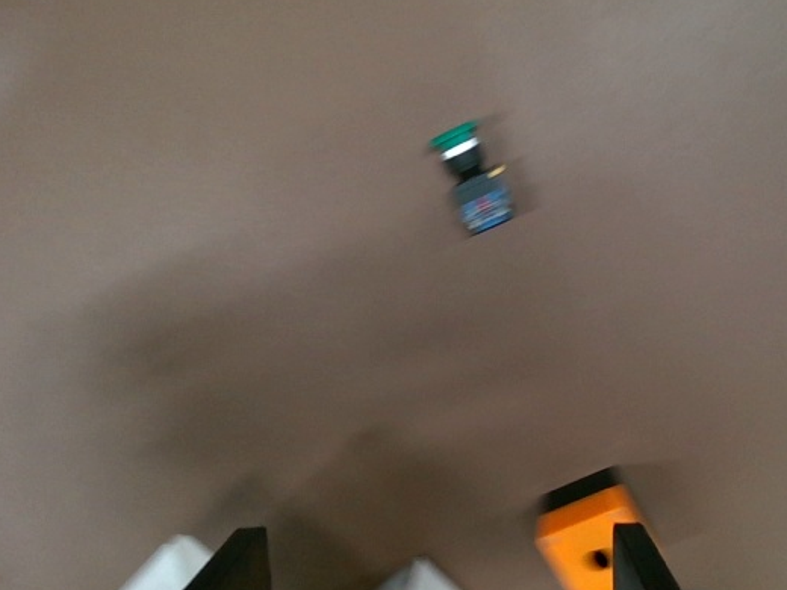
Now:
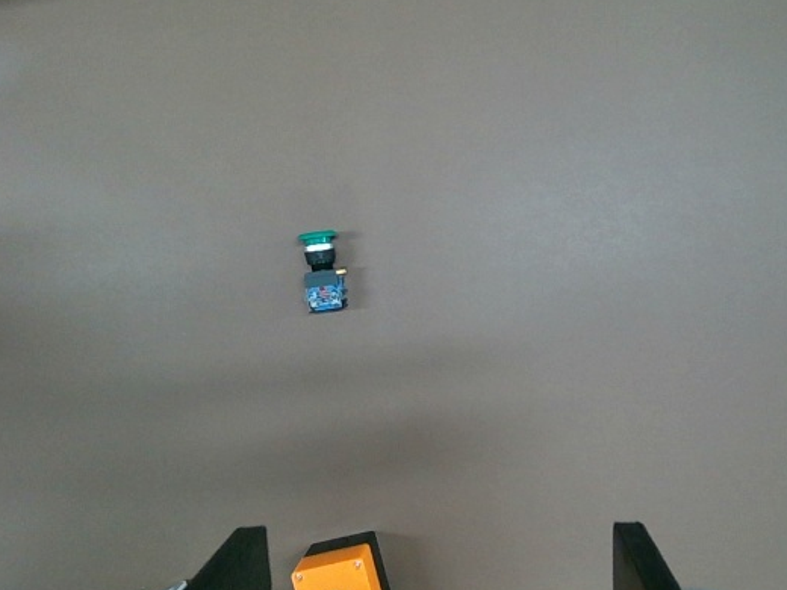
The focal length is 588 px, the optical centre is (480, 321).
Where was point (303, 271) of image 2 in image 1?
[448, 185]
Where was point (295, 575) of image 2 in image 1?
[542, 540]
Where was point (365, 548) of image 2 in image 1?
[618, 492]
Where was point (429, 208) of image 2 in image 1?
[588, 48]
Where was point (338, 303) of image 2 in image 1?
[505, 213]
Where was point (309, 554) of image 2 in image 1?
[550, 508]
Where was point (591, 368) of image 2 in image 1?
out of view
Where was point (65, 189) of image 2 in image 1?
[149, 174]
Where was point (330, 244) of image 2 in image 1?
[473, 140]
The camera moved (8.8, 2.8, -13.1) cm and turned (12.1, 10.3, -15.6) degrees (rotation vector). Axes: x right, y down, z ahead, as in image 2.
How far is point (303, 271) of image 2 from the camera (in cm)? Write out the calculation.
Match in image 1: (448, 185)
Lens distortion: small
Corrected for the turn = (448, 185) rotated by (-12.1, -10.3, 15.6) degrees = (364, 291)
Parallax in x = 364 - 303 = 61 px
Pixels from centre = 364 - 480 = -116 px
Depth = (focal length * move right - pixels from centre * move ahead) / parallax = (588 * 8.8 - (-116) * (-13.1)) / 61 = (5174.4 - 1519.6) / 61 = 3654.8 / 61 = 59.9 cm
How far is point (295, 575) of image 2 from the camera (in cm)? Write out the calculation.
Match in image 1: (542, 540)
Lens distortion: small
Corrected for the turn = (542, 540) rotated by (-12.1, -10.3, 15.6) degrees = (351, 692)
Parallax in y = 692 - 575 = 117 px
Pixels from centre = 692 - 321 = 371 px
Depth = (focal length * move down - pixels from centre * move ahead) / parallax = (588 * 2.8 - 371 * (-13.1)) / 117 = (1646.4 - (-4860.1)) / 117 = 6506.5 / 117 = 55.6 cm
